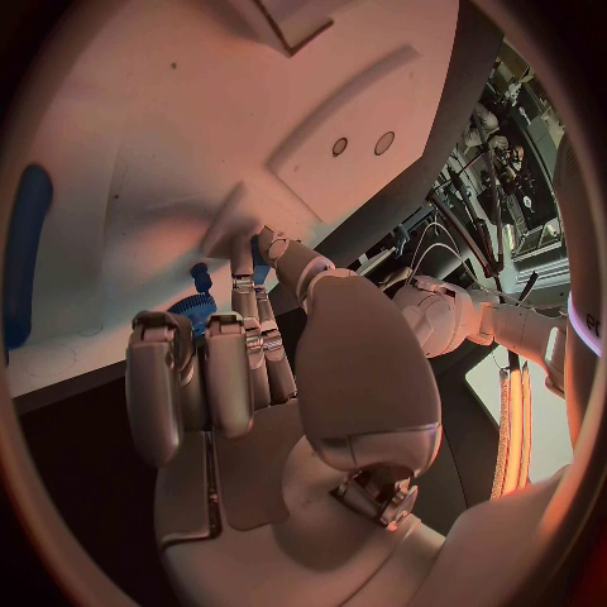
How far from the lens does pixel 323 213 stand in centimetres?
15.8

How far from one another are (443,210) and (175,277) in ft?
2.263

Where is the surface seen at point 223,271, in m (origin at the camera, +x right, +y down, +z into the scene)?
(-0.073, -0.024, 0.156)

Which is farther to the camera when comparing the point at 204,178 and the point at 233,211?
the point at 233,211

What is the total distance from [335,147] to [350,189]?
0.209 feet

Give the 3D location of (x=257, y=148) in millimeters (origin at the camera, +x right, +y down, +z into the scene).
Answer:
(-22, -67, 77)

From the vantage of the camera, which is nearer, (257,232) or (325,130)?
(325,130)

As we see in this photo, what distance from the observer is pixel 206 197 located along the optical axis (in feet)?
0.270

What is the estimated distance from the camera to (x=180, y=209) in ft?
0.247

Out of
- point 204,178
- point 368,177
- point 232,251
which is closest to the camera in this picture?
point 204,178

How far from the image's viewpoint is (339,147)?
9.5 cm

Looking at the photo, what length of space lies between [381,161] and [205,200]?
0.508ft

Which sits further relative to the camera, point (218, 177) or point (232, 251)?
point (232, 251)

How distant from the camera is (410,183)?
9.89 inches

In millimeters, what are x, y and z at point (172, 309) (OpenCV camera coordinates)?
(-121, 5, 138)

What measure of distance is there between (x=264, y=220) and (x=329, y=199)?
0.208 ft

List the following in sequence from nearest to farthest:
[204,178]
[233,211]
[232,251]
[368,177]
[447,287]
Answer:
[204,178] < [233,211] < [232,251] < [368,177] < [447,287]

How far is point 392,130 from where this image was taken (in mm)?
100

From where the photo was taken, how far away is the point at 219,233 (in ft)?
0.335

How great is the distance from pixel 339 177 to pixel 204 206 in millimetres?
104

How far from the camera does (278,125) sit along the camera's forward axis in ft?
0.234

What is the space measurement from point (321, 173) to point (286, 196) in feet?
0.100

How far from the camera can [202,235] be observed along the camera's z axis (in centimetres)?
10.3
